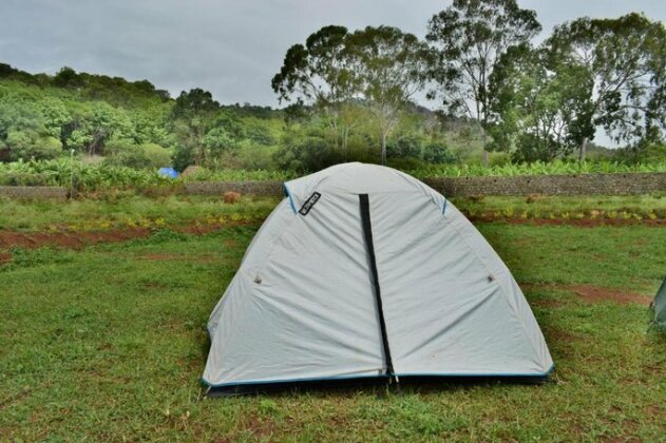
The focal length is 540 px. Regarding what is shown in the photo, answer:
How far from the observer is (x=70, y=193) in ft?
75.6

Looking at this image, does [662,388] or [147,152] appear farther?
[147,152]

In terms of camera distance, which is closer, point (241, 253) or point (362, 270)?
point (362, 270)

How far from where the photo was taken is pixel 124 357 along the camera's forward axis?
16.8 feet

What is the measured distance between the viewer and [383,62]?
36750mm

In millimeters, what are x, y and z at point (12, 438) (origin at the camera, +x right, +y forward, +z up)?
(-2107, 3543, -1425)

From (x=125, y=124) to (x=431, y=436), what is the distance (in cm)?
5957

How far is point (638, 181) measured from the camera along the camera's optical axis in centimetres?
2067

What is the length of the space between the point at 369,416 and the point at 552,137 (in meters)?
32.6

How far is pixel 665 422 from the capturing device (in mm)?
3711

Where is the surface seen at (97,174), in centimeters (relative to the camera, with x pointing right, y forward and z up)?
(-1089, 2497, 217)

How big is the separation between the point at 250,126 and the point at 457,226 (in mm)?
54808

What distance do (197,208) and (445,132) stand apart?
2519 cm

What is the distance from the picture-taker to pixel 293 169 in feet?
121

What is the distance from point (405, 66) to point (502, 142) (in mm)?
8736

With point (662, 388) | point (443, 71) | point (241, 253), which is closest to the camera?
point (662, 388)

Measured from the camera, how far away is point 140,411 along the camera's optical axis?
3.88m

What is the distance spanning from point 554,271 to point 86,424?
772 cm

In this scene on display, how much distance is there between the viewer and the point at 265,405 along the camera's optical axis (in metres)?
3.90

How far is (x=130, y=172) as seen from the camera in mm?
27172

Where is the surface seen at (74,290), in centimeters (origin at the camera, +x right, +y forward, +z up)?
(-382, 797, -102)

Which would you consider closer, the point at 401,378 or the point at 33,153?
the point at 401,378

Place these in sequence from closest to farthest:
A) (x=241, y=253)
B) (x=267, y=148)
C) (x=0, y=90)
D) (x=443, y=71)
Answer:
(x=241, y=253) → (x=443, y=71) → (x=267, y=148) → (x=0, y=90)
